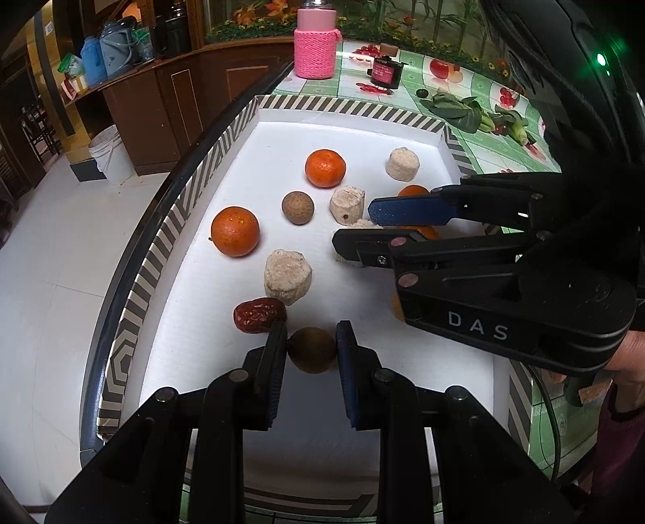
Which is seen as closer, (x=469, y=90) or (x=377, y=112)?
(x=377, y=112)

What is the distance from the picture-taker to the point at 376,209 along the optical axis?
0.505 feet

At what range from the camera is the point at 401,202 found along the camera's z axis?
0.138m

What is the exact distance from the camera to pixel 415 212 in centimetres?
13.6

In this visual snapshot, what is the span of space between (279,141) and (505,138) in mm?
437

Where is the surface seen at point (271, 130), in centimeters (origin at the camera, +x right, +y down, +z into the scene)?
(-4.4, -14.8, 24.4)

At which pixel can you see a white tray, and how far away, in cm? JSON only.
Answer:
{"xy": [282, 109], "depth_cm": 24.2}

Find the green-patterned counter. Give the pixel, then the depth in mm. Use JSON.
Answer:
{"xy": [480, 86], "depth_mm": 389}

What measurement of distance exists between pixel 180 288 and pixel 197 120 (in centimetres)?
143.5

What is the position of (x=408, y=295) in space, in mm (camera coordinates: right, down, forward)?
(30, 10, 72)

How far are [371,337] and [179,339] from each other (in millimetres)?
112

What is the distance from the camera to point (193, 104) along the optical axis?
105.7 cm

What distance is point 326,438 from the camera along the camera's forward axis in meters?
0.105

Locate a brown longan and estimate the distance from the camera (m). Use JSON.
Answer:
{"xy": [311, 348], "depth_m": 0.113}

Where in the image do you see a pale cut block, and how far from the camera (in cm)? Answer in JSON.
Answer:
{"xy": [286, 276], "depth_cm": 13.5}

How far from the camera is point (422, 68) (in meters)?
0.406

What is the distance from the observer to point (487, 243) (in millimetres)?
71

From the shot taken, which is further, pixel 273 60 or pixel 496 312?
pixel 273 60

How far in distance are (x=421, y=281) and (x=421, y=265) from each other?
14 mm

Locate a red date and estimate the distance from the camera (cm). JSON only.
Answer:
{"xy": [258, 315], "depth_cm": 12.5}

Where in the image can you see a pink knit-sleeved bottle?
(315,42)

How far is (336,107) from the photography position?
0.765ft

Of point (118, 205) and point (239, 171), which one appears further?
point (118, 205)
